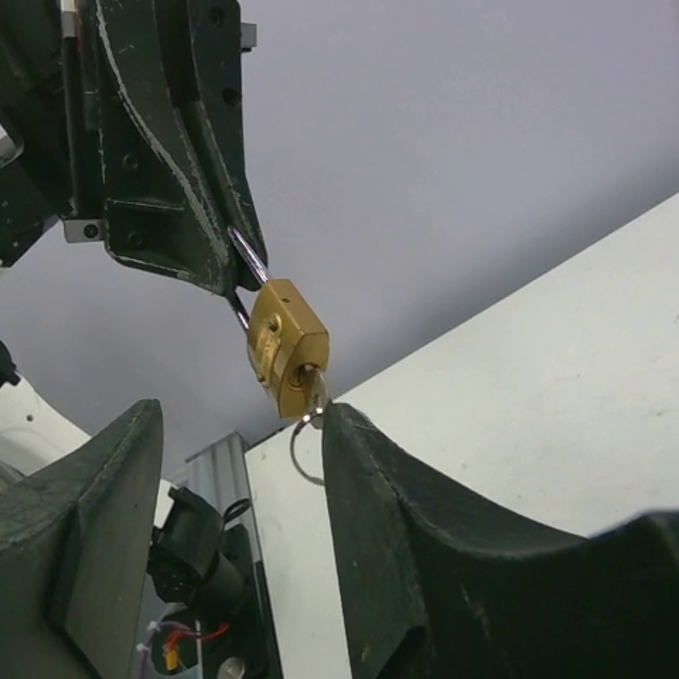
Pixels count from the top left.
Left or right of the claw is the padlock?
Pretty sure it's right.
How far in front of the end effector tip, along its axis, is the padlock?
It's 0.7 in.
